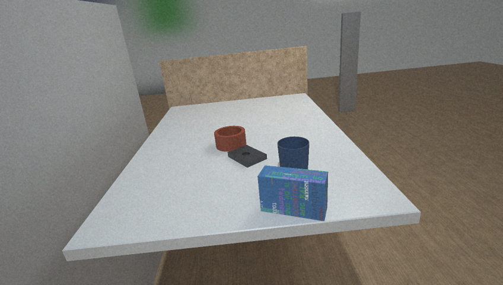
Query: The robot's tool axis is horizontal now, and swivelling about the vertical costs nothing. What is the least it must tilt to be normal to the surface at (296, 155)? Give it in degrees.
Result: about 3 degrees
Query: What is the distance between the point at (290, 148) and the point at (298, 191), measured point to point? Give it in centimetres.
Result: about 18.7 cm
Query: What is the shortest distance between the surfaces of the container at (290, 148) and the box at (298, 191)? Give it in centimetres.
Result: about 6.7 cm
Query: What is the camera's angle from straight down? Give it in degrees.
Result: about 67 degrees
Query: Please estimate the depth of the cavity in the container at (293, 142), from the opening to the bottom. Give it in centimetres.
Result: about 8.7 cm
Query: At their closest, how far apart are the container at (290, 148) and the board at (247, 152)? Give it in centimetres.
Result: about 8.9 cm
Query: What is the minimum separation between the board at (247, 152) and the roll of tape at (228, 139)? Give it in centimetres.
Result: about 1.5 cm
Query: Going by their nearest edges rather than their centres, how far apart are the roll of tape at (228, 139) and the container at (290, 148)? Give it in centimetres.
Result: about 19.8 cm
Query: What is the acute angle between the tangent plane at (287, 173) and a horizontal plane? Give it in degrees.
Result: about 0 degrees
